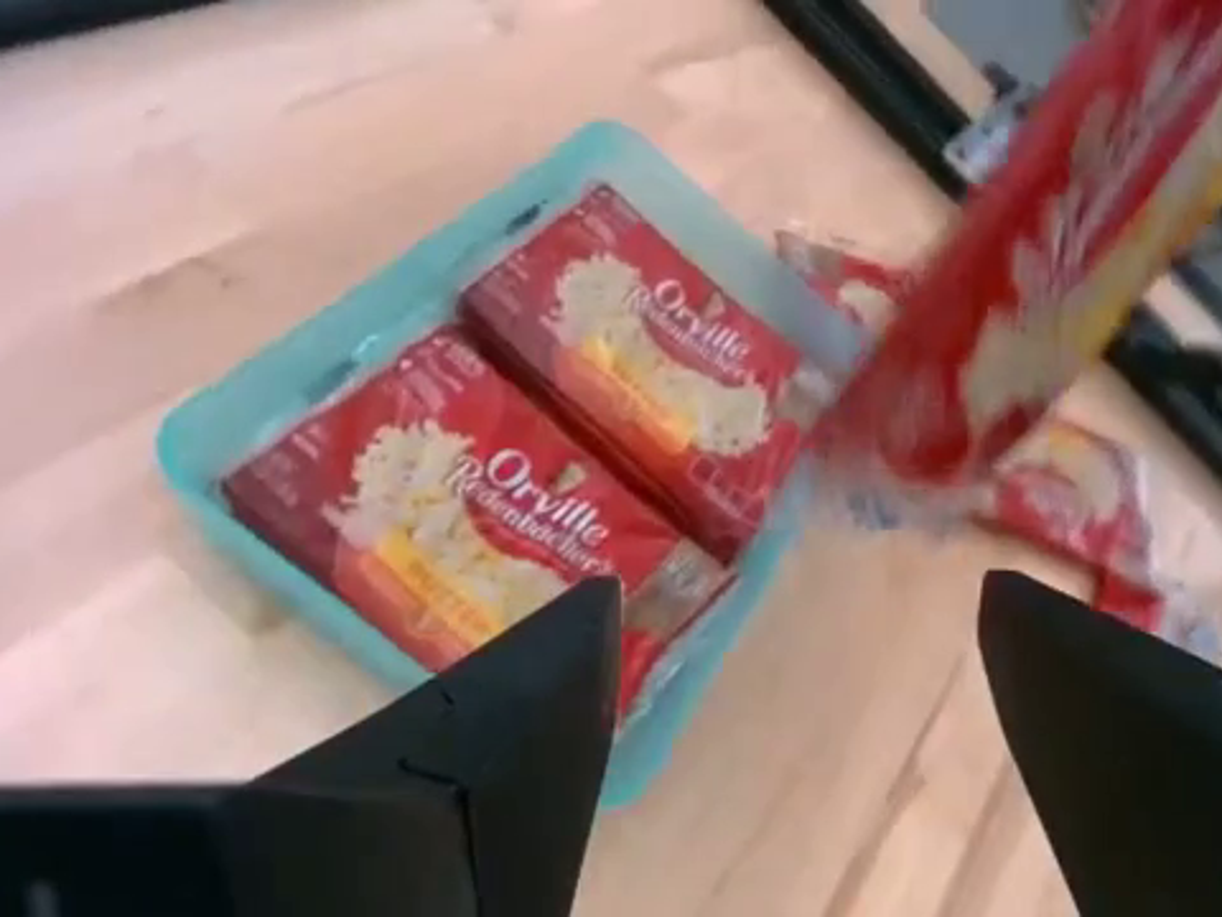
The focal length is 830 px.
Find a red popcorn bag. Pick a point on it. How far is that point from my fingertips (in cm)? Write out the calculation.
Where the fingertips would meet: pixel (806, 610), depth ≈ 11.0 cm
Red popcorn bag: pixel (426, 495), depth ≈ 29.6 cm
Forward = object depth - fingertip depth = 29.6 - 11.0 = 18.6 cm
Right of the fingertips ≈ -11.9 cm
Down from the fingertips ≈ -0.9 cm
Total distance = √(forward² + right² + down²) = √(18.6² + (-11.9)² + (-0.9)²) = 22.1 cm
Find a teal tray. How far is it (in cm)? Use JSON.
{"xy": [385, 314], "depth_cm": 30.9}
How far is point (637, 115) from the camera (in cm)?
48.9
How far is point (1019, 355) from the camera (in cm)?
19.8
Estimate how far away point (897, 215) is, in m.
0.57
